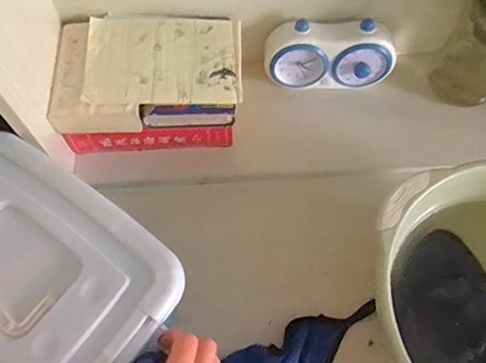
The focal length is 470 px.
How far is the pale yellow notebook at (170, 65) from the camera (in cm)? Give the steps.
Endpoints: (85, 60), (240, 59)
Real span ≈ 19.4 cm
Span in the image = √((240 − 85)² + (60 − 59)²) = 155 px
Distance from the camera = focal length × real span / span in the image = 470 × 19.4 / 155 = 58.8 cm
